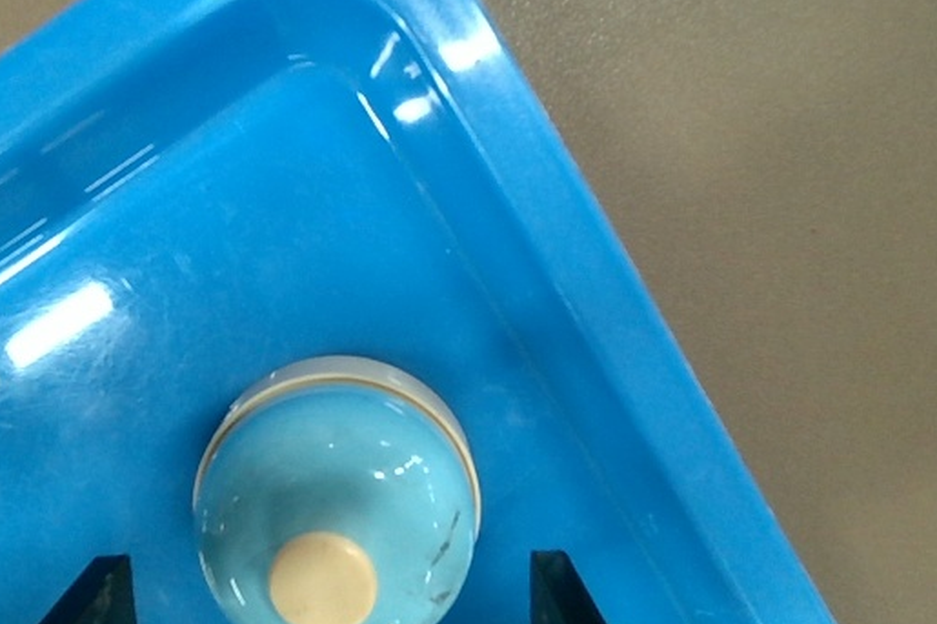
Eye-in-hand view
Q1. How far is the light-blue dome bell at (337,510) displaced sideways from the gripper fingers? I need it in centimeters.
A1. 0.3 centimeters right.

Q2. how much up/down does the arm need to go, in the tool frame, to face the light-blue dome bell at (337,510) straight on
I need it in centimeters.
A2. 2.6 centimeters up.

